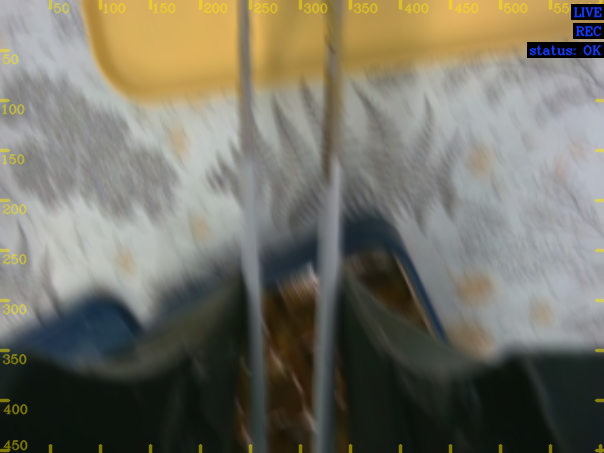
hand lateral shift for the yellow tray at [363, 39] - Right by 3.9 cm.
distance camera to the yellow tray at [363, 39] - 22.7 cm.
